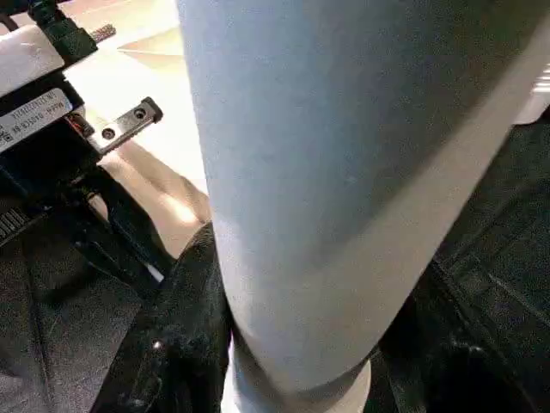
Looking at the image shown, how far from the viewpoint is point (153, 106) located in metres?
0.22

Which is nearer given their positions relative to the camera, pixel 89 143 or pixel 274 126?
pixel 274 126

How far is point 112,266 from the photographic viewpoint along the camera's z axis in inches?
8.40

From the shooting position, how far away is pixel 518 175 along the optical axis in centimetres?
27.7

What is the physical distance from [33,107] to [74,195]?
7.5 centimetres

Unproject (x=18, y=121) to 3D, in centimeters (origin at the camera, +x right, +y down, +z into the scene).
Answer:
(-10.9, -3.7, 14.1)

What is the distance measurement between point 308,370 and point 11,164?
7.27 inches

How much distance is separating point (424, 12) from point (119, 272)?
222 mm

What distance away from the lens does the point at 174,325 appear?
6.4 cm

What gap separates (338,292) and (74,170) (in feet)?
0.60

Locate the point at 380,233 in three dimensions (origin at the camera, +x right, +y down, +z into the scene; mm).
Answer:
(16, 4, 53)

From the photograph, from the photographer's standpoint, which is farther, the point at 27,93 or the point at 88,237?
the point at 88,237

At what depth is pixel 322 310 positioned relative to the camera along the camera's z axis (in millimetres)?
64

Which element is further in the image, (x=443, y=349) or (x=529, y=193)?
(x=529, y=193)

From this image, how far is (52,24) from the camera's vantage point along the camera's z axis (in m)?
0.15

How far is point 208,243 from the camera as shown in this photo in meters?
0.08

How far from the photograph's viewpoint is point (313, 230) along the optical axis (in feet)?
0.17
